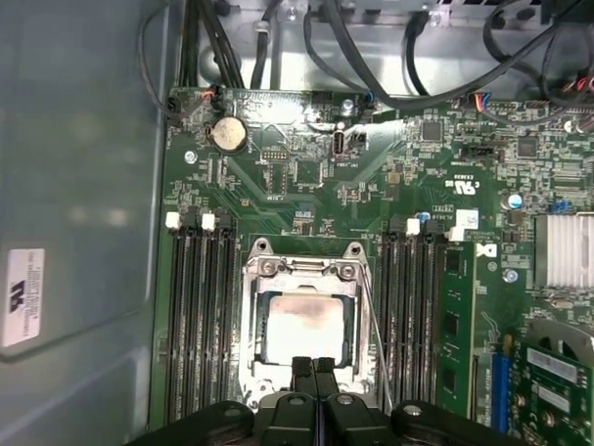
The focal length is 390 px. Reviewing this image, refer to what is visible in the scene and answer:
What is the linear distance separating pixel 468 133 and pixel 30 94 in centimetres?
22.1

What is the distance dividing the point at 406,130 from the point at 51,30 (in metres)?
0.185

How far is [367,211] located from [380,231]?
0.014 m

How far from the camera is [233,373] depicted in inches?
8.95

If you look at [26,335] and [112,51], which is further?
[112,51]

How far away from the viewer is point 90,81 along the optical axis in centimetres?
15.1

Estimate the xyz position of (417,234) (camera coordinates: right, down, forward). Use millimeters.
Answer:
(67, 6, 217)

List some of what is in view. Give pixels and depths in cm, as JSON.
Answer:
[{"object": "lever", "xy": [379, 340], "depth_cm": 22.7}, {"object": "cpu", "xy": [297, 324], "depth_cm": 22.2}, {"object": "cover", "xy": [303, 282], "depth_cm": 22.5}, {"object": "green board", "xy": [303, 182], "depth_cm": 23.5}, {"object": "green module", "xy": [458, 328], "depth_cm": 20.6}]

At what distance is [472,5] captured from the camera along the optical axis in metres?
0.246

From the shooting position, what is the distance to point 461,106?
237 millimetres

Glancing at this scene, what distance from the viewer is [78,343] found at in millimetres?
156

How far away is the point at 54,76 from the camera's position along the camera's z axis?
0.125 m

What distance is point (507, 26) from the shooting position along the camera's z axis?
25.6cm

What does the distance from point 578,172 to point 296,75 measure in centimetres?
18.4

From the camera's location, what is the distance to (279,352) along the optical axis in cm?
22.2

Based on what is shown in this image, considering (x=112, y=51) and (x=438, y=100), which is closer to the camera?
(x=112, y=51)

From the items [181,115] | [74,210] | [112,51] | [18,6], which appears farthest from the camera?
[181,115]

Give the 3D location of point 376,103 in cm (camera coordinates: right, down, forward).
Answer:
(4.8, -7.3, 23.6)
